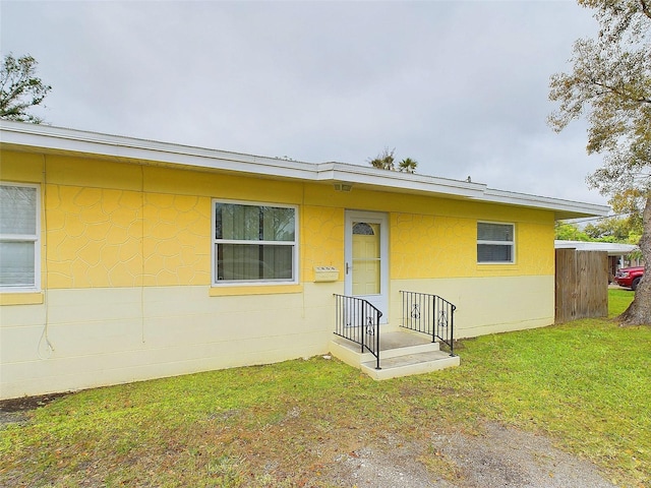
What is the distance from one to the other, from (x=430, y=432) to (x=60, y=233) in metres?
4.64

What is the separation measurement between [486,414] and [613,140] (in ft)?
30.5

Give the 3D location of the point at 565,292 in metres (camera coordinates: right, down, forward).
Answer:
(6.23, 1.26, 8.59)

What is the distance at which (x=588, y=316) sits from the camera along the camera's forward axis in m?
8.95

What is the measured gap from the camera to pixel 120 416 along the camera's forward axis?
10.9 ft

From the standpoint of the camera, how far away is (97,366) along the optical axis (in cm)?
409

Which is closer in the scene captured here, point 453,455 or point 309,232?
point 453,455

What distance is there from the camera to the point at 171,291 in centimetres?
448

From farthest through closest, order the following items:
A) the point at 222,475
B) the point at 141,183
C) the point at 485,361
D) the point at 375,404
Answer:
1. the point at 485,361
2. the point at 141,183
3. the point at 375,404
4. the point at 222,475

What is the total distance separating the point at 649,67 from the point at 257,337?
10.5m

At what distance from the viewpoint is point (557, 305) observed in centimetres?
846

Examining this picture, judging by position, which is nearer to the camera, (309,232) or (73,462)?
(73,462)

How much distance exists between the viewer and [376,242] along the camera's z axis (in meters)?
6.13

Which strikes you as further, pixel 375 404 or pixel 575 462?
pixel 375 404

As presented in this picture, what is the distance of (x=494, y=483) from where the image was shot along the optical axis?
2371mm

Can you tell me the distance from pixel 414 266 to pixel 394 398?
3032 millimetres

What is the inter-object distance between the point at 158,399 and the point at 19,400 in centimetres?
153

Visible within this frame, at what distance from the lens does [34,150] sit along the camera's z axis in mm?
3725

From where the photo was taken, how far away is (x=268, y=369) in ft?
15.6

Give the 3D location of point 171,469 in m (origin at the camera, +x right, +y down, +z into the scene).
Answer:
(-1.16, 1.70, 2.49)

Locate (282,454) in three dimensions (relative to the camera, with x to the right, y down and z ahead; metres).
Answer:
(-0.35, 1.72, 2.69)

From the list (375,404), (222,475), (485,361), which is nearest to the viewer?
(222,475)

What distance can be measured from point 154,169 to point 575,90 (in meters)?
10.0
